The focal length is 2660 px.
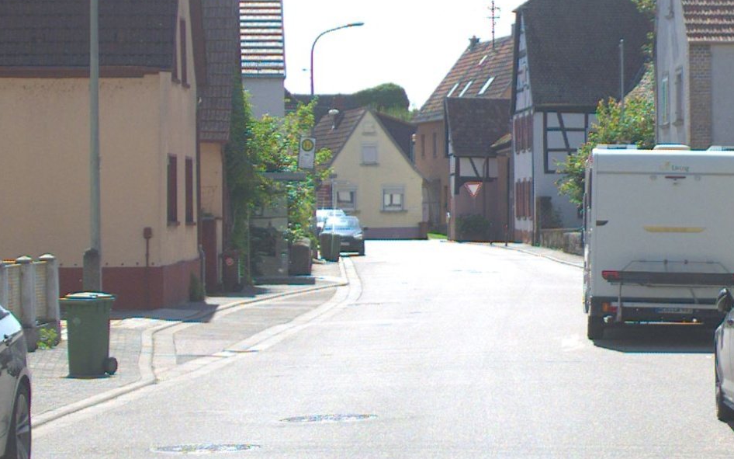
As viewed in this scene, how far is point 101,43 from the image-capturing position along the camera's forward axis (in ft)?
163

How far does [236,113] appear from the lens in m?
61.0

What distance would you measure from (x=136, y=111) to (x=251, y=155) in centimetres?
1171

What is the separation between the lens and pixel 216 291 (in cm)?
5413

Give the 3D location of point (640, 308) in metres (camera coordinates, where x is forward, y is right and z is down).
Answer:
(35.63, 3.67, 1.06)

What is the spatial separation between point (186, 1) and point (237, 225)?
412 inches

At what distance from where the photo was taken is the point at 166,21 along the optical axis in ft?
164

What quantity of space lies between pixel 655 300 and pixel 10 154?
1741 centimetres

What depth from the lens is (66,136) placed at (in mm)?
49538

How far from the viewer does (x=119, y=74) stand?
42865mm

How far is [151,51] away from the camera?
49.5 meters

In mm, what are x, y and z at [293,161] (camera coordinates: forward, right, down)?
(72265, -1994, -1840)

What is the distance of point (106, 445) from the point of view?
20230 mm

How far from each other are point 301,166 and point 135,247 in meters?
22.9

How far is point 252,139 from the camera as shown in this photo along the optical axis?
60.9 m

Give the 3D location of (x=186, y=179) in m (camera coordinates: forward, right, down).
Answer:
(49.94, -3.37, -0.93)
